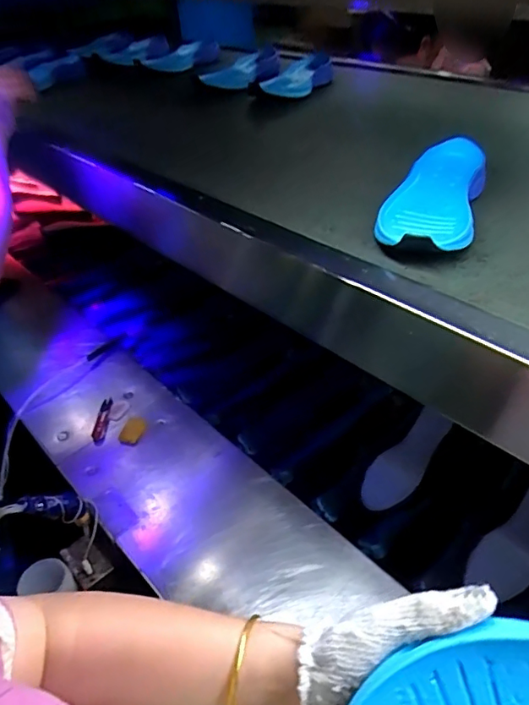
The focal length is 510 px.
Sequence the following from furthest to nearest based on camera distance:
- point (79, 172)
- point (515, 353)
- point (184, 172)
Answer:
point (184, 172) → point (79, 172) → point (515, 353)

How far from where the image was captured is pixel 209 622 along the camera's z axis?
34.5 cm

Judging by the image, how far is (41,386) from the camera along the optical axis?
3.392 feet

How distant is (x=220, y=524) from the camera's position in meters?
0.778

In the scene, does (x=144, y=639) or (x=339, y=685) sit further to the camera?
(x=144, y=639)

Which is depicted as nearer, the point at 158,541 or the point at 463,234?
the point at 463,234

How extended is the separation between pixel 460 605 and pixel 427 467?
22.49 inches

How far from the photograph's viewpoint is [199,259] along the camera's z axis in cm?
74.4

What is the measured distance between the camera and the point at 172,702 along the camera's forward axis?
33.0 cm

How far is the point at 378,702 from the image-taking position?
0.282m

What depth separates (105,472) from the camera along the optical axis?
87.3 cm

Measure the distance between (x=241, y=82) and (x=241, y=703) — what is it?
125.7 centimetres

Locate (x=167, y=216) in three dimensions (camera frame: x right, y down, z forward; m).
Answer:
(-0.158, -0.221, 0.834)

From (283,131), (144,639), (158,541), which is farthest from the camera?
(283,131)

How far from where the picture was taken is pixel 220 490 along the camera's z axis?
832mm

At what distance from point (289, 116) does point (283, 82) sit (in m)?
0.086

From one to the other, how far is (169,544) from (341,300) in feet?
1.536

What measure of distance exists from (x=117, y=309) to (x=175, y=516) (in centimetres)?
69.6

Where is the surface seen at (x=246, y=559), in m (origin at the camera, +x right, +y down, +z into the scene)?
(-0.026, 0.292, 0.725)

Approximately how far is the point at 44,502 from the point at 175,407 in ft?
1.050

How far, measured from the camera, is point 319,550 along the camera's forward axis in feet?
2.374

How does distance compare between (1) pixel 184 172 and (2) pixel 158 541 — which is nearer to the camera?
(2) pixel 158 541

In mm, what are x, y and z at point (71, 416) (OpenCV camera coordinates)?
(-374, 124, 992)
